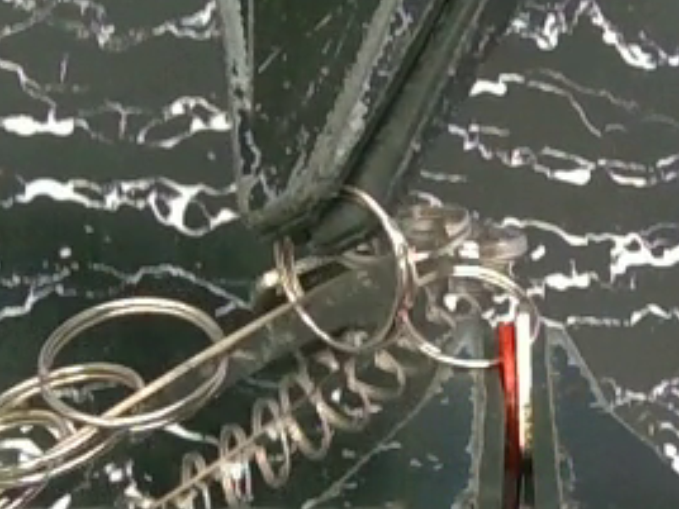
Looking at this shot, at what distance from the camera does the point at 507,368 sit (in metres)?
0.121

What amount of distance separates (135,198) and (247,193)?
359 millimetres

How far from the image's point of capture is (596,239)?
56.4 cm

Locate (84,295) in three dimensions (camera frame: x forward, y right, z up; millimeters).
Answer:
(452, -106, -17)

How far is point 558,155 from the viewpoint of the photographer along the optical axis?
58.1 cm

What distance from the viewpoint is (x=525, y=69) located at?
1.978 feet

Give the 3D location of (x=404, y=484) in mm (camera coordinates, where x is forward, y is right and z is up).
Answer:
(88, 6, -20)

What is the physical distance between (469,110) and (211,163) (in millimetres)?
160

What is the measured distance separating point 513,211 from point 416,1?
1.446 ft

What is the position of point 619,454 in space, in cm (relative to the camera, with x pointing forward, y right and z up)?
(9.1, 2.6, -1.9)

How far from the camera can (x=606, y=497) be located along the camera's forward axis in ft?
0.265

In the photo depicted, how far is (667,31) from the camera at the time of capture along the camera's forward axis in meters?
0.670

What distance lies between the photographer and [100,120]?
490 mm

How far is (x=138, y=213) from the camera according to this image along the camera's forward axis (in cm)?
47.6

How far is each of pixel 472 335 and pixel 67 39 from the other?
414 mm

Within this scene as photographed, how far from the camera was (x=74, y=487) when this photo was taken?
1.352 ft

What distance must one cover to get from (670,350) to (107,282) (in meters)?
0.303

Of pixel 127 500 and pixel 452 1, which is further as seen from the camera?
pixel 127 500

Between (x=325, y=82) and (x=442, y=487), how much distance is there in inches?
2.22
